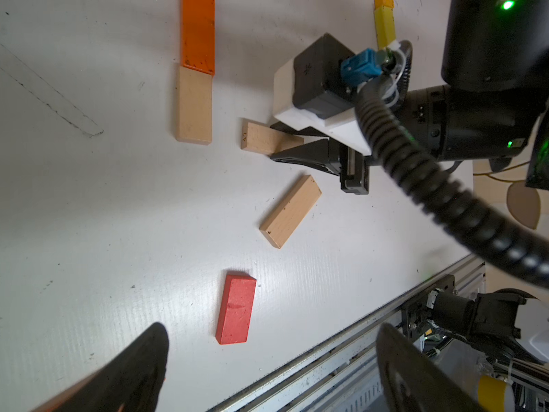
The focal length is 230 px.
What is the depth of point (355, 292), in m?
0.34
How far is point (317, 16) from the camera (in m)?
0.30
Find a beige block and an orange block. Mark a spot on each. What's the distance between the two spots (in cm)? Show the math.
Beige block: pixel (195, 82), depth ≈ 20.5 cm
Orange block: pixel (197, 24), depth ≈ 20.6 cm
Gap across the image ≈ 4.9 cm
Depth gap = 20.6 − 20.5 = 0.1 cm
Straight-line distance = √(gap across the image² + depth gap²) = √(4.9² + 0.1²) = 4.9 cm
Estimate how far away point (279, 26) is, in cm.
26.6
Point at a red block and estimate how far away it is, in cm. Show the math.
Location: (233, 322)
Opposite edges: (220, 307), (251, 312)
Span in pixels = √((251 − 220)² + (312 − 307)²) = 31 px
Actual span ≈ 3.2 cm
Distance = focal length × actual span ÷ span in pixels = 230 × 3.2 ÷ 31 = 23.7 cm
